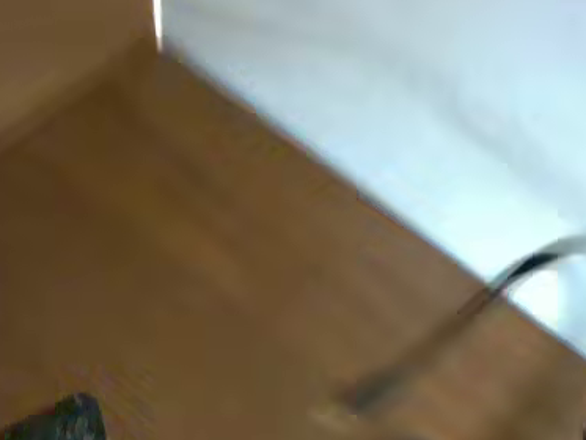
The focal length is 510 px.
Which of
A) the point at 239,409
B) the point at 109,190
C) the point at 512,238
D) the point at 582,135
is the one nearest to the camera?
the point at 582,135

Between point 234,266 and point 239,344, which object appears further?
point 234,266

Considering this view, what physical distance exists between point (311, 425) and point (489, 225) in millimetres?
201

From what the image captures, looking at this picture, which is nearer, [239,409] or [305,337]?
[239,409]

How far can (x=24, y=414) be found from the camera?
32.8 cm

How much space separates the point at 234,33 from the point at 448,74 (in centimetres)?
17.7

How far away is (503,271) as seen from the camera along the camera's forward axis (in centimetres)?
41.1

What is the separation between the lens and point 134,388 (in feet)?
1.135

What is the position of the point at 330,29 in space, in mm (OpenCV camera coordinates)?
(27, -129, 351)

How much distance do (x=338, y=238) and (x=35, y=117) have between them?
0.253 m

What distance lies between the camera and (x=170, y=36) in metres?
0.465

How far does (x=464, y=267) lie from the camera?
1.437 ft

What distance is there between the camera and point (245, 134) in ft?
1.511

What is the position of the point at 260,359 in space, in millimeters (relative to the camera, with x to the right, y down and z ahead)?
(-23, 101, 371)

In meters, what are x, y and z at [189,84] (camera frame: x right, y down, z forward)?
(-0.090, -0.120, 0.473)

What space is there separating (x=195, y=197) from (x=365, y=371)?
19.1 cm

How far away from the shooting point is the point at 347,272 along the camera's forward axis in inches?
16.41

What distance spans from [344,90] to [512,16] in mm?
139

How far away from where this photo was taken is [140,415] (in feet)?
1.113

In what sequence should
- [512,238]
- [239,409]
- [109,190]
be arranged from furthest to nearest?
[109,190]
[512,238]
[239,409]

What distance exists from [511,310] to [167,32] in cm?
38.6

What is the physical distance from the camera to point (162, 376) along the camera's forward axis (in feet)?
1.158

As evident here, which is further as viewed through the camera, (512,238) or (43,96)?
(43,96)
